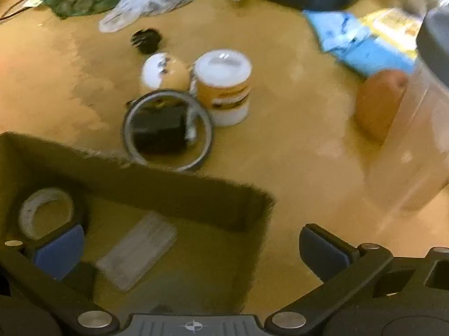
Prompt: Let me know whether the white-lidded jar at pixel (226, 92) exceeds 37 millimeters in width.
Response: Yes

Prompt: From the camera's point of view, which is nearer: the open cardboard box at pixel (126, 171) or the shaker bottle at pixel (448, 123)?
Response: Closer: the shaker bottle

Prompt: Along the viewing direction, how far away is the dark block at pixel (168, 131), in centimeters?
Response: Looks like 29.9 centimeters.

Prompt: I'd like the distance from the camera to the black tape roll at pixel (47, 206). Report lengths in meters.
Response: That's 0.288 meters.

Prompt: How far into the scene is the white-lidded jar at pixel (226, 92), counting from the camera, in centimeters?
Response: Its depth is about 30.5 centimeters.

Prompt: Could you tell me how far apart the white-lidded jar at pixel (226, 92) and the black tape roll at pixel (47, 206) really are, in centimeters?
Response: About 20.0 centimeters.

